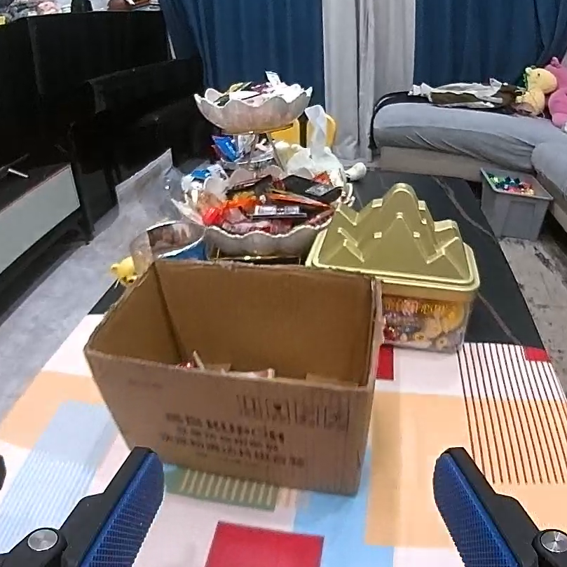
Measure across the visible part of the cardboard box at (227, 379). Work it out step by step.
Real size ≈ 20.1 cm
Endpoints: (215, 472), (243, 264)
Size in pixels = √((243 - 215)² + (472 - 264)²) = 210 px
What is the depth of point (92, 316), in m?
0.620
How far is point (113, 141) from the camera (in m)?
1.830
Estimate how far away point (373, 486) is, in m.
0.386
